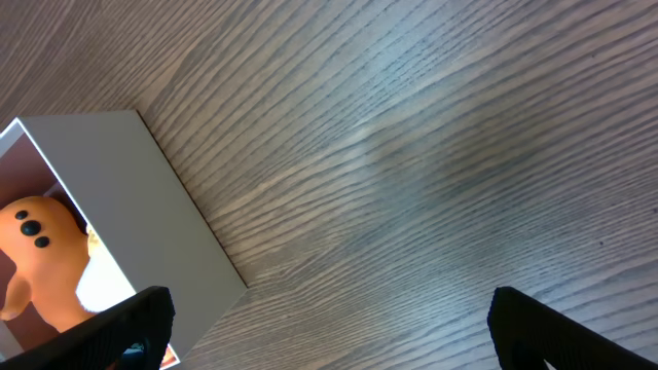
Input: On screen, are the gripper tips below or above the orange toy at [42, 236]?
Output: below
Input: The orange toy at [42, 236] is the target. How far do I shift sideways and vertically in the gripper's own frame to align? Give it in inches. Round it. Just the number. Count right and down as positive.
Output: (-10, 4)
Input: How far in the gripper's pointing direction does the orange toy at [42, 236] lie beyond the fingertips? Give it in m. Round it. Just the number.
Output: 0.18
